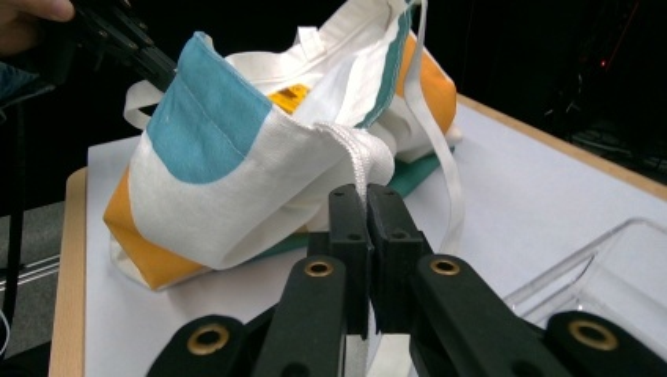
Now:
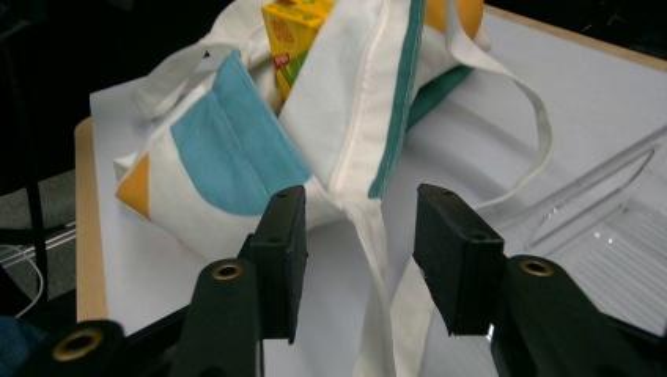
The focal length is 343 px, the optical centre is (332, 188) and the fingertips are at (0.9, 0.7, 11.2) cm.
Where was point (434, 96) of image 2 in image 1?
[410, 180]
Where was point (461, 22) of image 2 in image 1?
[433, 116]
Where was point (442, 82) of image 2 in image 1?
[419, 170]
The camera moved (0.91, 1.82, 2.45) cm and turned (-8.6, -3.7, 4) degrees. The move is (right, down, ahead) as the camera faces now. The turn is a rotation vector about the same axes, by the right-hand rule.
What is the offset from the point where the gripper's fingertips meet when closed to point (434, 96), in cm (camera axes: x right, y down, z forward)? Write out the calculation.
Match in image 1: (410, 180)
Lens distortion: small
Without the rotation = (410, 180) rotated by (8.6, 3.7, -4) degrees = (433, 121)
Parallax in y = 121 − 96 = 25 px
Pixels from centre = 121 − 188 = -67 px
Depth = (focal length × move down − pixels from centre × move ahead) ÷ parallax = (343 × 1.82 − (-67) × 2.45) ÷ 25 = (624.26 − (-164.15)) ÷ 25 = 788.41 ÷ 25 = 31.5 cm
Right of the camera = (x − centre x) × depth ÷ focal length = (434 − 332) × 31.5 ÷ 343 = 9.4 cm
Down from the camera = (y − centre y) × depth ÷ focal length = (96 − 188) × 31.5 ÷ 343 = -8.4 cm
Offset = (right, down, depth) − fingertips = (9.4, -8.4, 31.5) − (0.9, 0.7, 11.2) = (8.5, -9.1, 20.3) cm
Between the fingers? no
